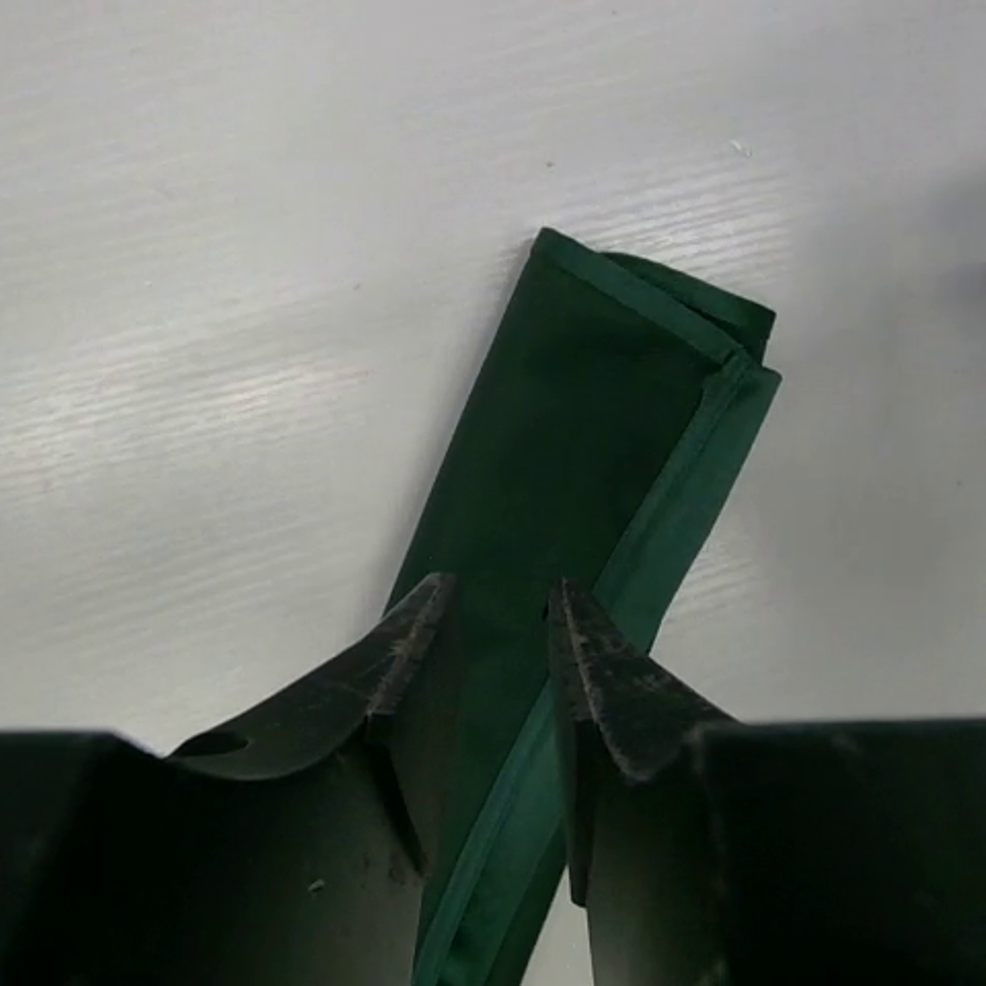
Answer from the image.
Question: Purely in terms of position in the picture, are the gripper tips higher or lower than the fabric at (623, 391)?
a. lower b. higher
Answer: a

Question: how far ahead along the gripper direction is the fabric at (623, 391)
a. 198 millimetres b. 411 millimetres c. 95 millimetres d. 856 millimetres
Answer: c

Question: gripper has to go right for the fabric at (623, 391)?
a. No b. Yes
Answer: b

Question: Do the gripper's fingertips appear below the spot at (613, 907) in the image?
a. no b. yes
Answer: a

